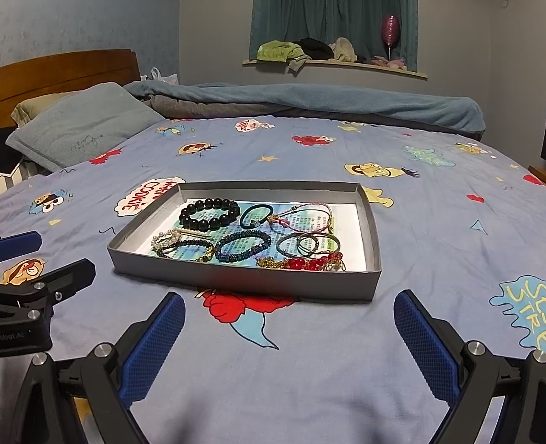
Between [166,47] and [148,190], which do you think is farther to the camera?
[166,47]

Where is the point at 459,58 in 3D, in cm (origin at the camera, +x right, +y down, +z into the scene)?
(159.5, -143.7, 149.7)

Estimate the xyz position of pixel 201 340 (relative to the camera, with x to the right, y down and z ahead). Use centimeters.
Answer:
(-5.9, 9.5, 19.2)

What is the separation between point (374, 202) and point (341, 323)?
0.24 m

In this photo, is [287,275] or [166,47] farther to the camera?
[166,47]

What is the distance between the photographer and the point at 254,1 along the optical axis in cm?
168.0

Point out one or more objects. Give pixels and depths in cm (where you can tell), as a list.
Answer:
- folded blue blanket [333,102]: 104.4 cm
- shallow grey cardboard tray [248,280]: 23.1 cm
- grey pillow [82,123]: 75.5 cm
- dark hair tie [257,217]
- blue cartoon-print sheet [439,250]: 26.8 cm
- large black bead bracelet [208,213]

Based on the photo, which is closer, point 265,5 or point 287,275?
point 287,275

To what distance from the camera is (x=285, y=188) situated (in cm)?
38.6

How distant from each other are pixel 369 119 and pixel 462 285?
97.6cm

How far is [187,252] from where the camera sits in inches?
11.95

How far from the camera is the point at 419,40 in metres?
1.56

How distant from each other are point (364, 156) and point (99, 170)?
0.69 metres

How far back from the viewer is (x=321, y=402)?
0.453 feet

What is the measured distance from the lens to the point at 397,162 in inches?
22.02

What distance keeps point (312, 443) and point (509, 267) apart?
0.983 ft

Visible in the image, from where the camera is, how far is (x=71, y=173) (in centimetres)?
56.0

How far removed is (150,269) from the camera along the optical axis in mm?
253
